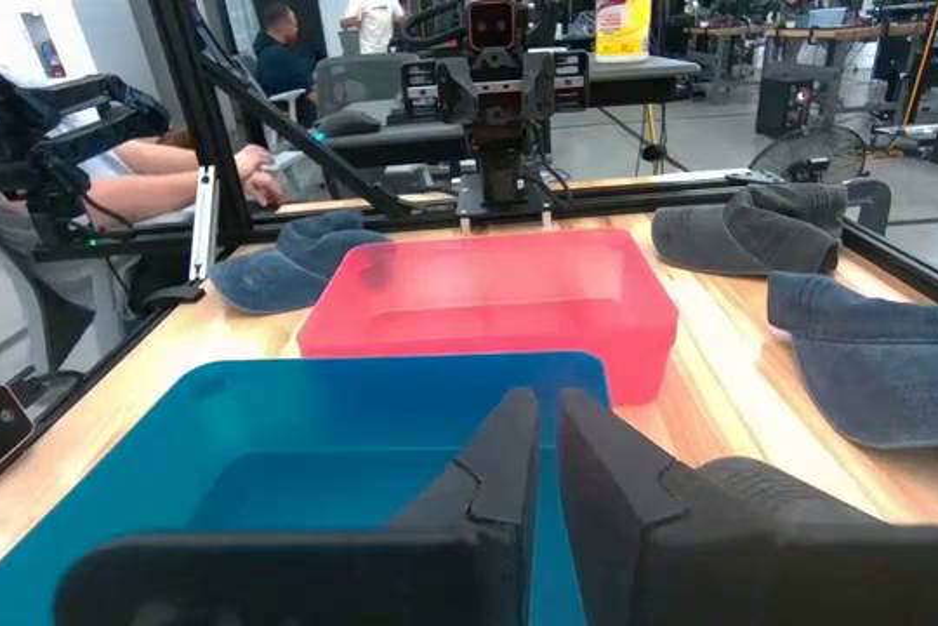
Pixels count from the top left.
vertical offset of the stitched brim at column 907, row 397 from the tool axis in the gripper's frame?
Move the gripper 105 millimetres down.
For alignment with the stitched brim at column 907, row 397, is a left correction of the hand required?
no
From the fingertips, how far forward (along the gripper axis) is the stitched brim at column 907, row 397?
Something like 197 millimetres.
